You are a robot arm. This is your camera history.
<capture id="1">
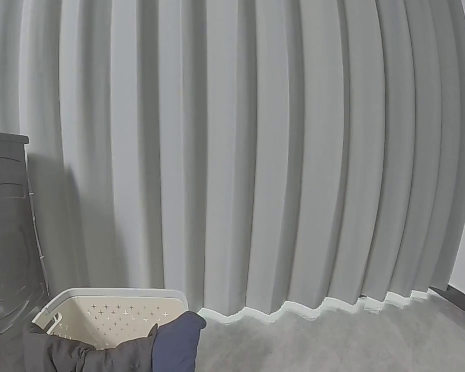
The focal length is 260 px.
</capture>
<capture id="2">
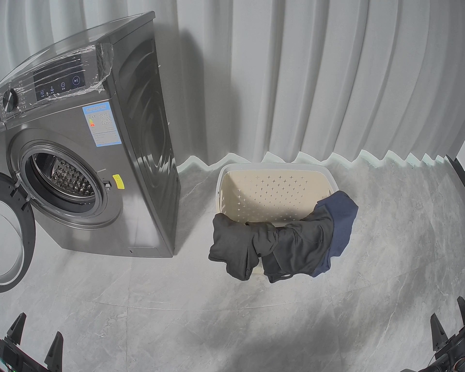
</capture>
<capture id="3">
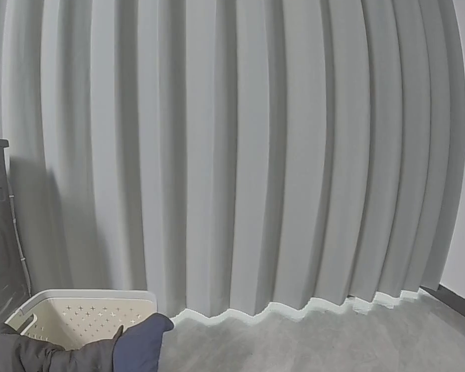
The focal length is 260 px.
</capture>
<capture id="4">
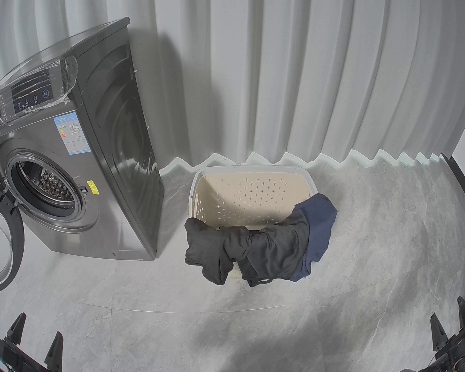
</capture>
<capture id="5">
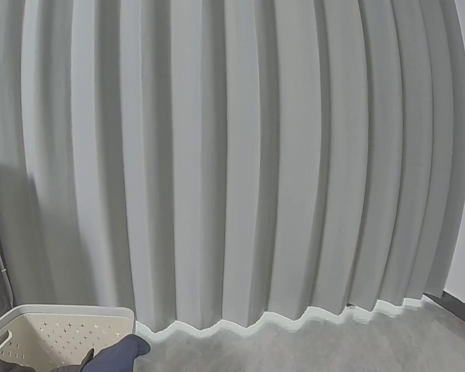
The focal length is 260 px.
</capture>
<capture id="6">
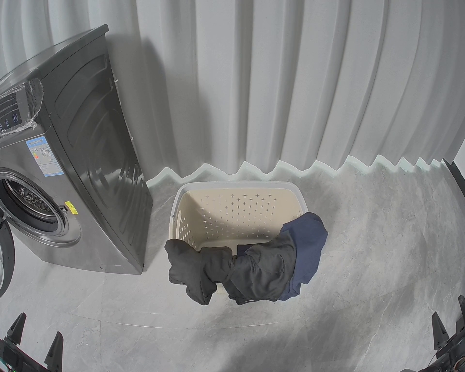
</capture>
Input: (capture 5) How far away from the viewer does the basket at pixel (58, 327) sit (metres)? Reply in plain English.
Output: The camera sees the basket at pixel (58, 327) at a depth of 0.537 metres.
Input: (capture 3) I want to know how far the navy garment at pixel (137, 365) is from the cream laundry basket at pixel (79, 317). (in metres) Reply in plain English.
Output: Between the navy garment at pixel (137, 365) and the cream laundry basket at pixel (79, 317), the distance is 0.372 metres.
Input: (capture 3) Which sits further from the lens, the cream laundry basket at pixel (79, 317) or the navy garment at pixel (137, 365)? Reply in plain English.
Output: Between the navy garment at pixel (137, 365) and the cream laundry basket at pixel (79, 317), the greater distance from the camera belongs to the cream laundry basket.
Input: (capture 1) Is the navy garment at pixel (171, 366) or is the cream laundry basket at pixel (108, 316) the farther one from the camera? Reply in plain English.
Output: Comparing how far the navy garment at pixel (171, 366) and the cream laundry basket at pixel (108, 316) are from the camera, the farther is the cream laundry basket.
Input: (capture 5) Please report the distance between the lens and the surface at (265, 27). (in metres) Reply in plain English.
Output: From the lens, the surface at (265, 27) is about 0.983 metres away.
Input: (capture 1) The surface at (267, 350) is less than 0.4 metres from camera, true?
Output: no
